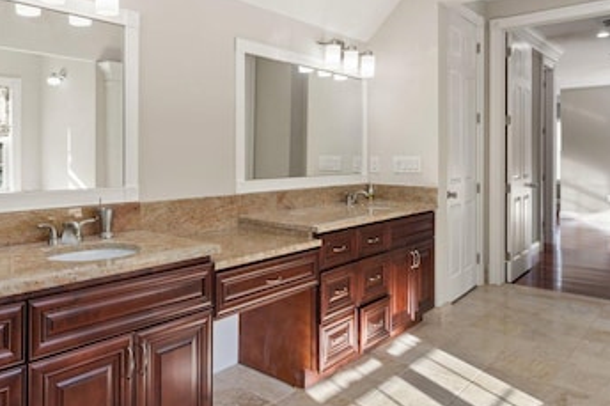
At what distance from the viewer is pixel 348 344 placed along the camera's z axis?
2.98m

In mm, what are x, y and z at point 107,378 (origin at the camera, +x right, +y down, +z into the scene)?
(-682, 593, 1620)

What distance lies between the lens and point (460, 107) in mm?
4202

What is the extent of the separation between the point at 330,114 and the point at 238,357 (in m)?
1.85

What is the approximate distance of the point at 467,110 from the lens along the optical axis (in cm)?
436

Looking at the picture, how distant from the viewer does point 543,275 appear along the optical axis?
5.40 metres

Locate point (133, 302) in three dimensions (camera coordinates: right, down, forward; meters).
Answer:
(-0.62, 0.35, 1.68)

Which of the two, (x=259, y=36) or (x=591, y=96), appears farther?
(x=591, y=96)

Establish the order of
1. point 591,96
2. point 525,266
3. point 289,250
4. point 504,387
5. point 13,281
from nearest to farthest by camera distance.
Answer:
point 13,281, point 289,250, point 504,387, point 525,266, point 591,96

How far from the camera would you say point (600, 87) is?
9404mm

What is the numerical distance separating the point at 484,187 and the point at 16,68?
13.6ft

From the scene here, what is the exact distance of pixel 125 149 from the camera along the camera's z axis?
2.23 meters

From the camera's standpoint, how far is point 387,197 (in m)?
4.09

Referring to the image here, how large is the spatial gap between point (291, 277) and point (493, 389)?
4.11 feet

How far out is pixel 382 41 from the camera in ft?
13.1

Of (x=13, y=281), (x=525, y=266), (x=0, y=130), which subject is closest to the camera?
(x=13, y=281)

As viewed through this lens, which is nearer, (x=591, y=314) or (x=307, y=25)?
(x=307, y=25)

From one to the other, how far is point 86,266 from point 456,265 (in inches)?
134

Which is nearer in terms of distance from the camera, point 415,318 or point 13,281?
point 13,281

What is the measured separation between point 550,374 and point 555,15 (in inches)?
117

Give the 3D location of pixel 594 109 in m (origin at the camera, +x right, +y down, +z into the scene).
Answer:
(5.06, -1.77, 9.54)

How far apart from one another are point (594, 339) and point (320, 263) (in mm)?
2121

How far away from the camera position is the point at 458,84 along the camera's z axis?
416 centimetres
